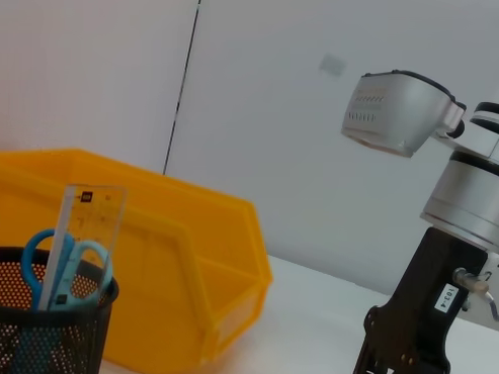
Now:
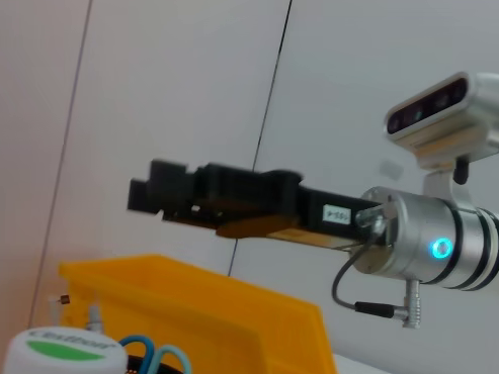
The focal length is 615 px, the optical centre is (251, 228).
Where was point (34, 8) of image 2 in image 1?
out of view
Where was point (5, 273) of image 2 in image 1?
out of view
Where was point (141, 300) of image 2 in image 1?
[57, 194]
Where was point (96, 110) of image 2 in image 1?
out of view
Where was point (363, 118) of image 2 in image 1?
[305, 8]
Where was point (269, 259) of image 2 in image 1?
[205, 160]
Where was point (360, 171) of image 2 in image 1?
[300, 66]
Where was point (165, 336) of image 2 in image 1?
[85, 232]
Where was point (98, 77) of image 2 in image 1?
out of view
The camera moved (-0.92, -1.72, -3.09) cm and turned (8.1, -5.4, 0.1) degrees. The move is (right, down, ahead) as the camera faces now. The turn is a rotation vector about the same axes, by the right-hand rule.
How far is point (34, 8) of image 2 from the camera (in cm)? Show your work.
Match in image 1: out of view, so can't triangulate
Depth: about 47.8 cm
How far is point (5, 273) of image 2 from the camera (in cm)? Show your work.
Match in image 1: out of view, so can't triangulate
Depth: about 52.1 cm
